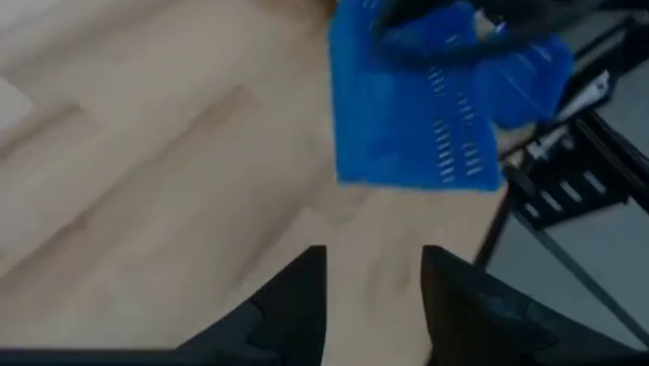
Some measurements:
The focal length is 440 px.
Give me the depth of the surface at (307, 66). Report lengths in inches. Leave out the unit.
20.8
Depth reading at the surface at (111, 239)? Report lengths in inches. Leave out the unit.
14.4
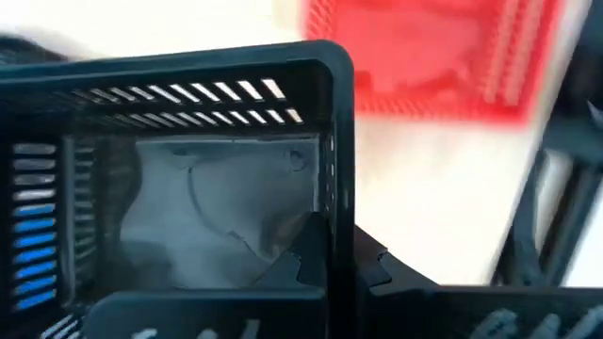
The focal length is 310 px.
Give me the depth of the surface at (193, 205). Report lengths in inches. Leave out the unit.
6.0
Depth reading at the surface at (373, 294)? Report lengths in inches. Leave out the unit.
2.3
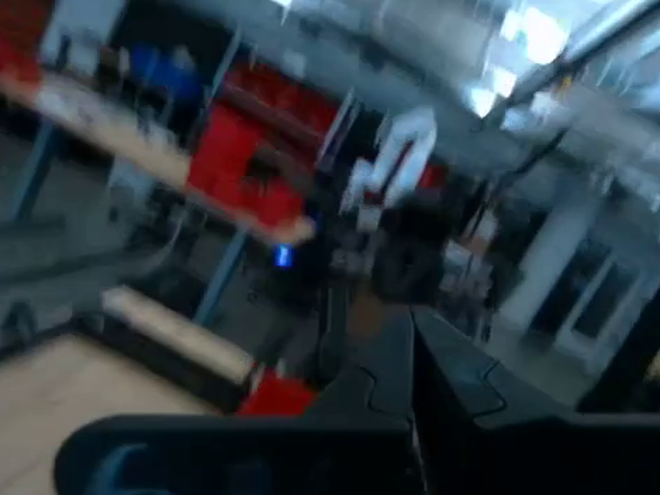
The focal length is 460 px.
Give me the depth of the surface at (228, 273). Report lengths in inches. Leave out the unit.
102.8
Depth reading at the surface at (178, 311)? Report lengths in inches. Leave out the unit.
98.3
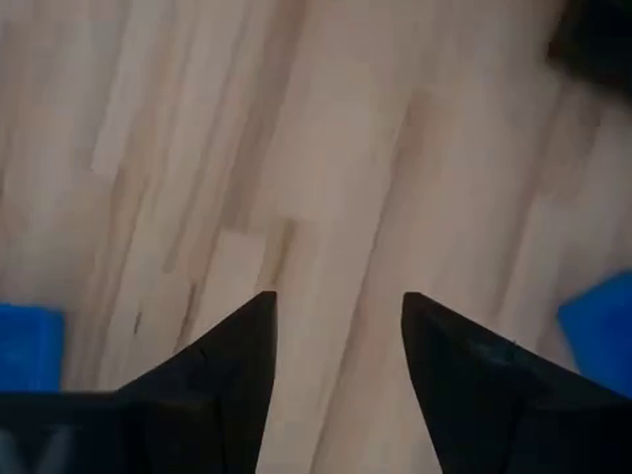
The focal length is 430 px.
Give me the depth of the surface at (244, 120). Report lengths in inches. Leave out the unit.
14.6
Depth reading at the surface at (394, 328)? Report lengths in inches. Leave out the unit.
15.7
